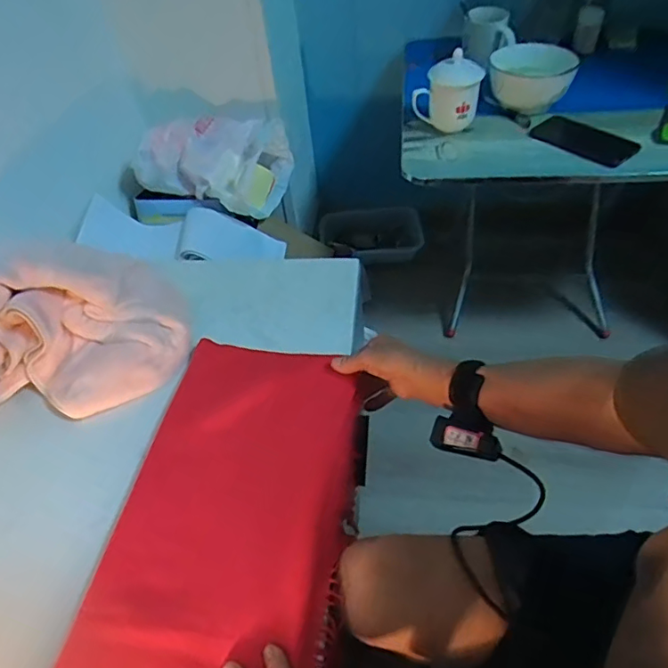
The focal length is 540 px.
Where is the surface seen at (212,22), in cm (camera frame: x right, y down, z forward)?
(-22.1, -56.6, 98.3)

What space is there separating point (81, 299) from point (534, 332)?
3.285 ft

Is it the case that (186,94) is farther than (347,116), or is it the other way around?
(347,116)

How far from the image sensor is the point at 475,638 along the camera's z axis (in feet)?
1.586

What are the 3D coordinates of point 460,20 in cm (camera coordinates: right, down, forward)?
(26.1, -64.4, 111.3)

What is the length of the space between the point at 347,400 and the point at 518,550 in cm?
26.0

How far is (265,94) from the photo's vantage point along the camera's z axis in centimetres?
108.2

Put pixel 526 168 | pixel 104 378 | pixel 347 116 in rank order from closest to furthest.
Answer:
pixel 104 378, pixel 526 168, pixel 347 116

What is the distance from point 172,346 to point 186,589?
32.9 cm

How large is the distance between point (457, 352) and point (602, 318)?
0.383 m

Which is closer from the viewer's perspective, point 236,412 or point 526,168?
point 236,412

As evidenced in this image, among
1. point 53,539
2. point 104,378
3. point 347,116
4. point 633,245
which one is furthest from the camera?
point 347,116

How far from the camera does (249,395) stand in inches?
26.37

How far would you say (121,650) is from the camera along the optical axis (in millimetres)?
492

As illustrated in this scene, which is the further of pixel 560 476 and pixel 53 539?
pixel 560 476

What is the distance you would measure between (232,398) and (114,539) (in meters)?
0.201

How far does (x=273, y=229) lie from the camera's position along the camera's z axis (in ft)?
3.600

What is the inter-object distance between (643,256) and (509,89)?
551 millimetres

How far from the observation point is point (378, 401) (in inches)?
28.56

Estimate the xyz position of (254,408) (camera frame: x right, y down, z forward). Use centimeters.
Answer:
(-9.7, 9.0, 65.8)

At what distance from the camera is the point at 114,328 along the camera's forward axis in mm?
746

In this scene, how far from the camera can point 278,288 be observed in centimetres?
82.2

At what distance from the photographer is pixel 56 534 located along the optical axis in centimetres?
59.4
